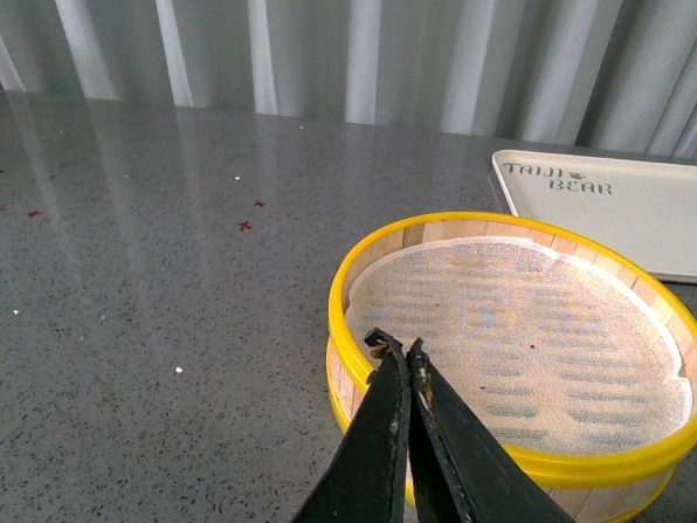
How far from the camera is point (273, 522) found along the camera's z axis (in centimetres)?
23.0

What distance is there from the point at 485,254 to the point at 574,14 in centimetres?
43.1

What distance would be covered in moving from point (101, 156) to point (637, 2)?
0.720m

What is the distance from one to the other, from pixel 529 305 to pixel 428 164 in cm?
31.9

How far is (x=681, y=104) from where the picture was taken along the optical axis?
25.21 inches

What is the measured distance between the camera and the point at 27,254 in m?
0.408

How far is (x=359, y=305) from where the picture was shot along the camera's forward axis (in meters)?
0.314

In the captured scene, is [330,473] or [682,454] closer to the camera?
[330,473]

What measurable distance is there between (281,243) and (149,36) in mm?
503

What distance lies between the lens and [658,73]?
0.619m

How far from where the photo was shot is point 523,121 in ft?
2.365

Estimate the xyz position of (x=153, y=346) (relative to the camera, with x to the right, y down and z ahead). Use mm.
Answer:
(-135, 59, 324)

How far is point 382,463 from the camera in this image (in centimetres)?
6.6

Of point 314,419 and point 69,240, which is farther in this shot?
point 69,240

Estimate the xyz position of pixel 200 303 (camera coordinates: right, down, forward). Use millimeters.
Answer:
(-115, 33, 363)

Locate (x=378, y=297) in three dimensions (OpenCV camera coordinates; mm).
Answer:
(21, 26, 328)

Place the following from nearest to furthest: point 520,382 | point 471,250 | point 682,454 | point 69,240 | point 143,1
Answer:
point 682,454 → point 520,382 → point 471,250 → point 69,240 → point 143,1

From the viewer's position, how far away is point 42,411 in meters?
0.277

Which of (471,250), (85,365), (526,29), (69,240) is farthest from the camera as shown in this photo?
(526,29)

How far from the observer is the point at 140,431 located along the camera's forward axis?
26.9 centimetres

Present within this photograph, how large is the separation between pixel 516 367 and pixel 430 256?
112 millimetres

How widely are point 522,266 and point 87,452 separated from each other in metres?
0.319

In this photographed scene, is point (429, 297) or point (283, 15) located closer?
point (429, 297)
